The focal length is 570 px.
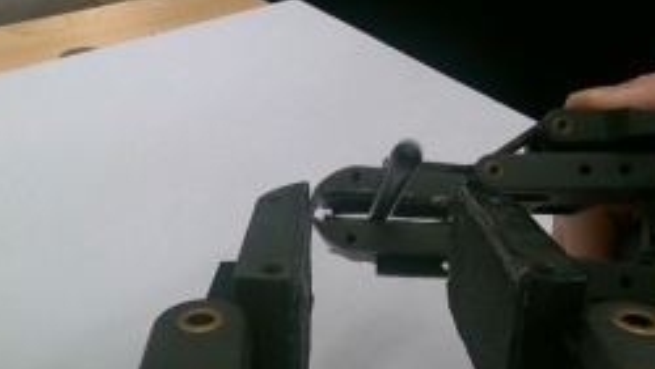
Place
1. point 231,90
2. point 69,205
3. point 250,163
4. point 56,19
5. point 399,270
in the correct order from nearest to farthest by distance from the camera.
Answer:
point 399,270, point 69,205, point 250,163, point 231,90, point 56,19

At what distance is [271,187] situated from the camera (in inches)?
14.62

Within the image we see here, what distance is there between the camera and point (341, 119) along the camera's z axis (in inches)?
18.01

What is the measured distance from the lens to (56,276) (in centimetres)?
27.8

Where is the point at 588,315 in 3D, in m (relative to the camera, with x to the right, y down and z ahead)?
(0.034, 0.017, 0.072)

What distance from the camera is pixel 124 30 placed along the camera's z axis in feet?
1.755

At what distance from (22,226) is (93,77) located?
6.44 inches

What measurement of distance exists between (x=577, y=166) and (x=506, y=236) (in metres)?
0.078

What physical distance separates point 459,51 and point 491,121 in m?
0.693

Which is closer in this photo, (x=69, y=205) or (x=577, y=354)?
(x=577, y=354)

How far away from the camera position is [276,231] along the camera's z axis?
92 mm

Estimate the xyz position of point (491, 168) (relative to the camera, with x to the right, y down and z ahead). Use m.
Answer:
(0.045, -0.004, 0.158)

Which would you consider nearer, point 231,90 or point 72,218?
point 72,218

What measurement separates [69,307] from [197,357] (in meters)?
0.230

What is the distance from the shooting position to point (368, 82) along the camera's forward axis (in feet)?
1.686

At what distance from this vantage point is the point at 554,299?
0.074 m

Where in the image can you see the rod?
(396, 179)

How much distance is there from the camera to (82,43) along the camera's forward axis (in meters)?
0.498
